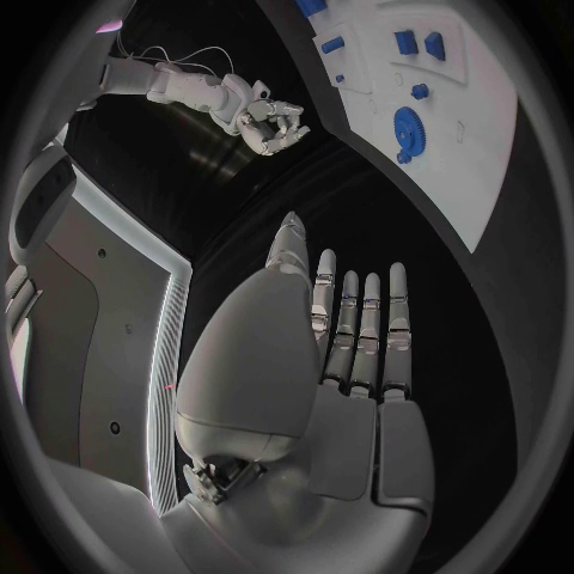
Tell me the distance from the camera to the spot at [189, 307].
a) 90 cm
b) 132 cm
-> b)
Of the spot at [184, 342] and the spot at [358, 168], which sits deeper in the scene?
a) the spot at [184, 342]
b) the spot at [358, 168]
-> a)
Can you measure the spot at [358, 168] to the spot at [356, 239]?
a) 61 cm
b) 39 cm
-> b)
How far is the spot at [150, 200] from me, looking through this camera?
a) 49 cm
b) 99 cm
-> b)
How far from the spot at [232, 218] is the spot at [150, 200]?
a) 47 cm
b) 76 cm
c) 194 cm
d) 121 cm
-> b)
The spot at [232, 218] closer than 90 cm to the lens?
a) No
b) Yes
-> a)
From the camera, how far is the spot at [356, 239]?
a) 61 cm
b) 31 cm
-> a)
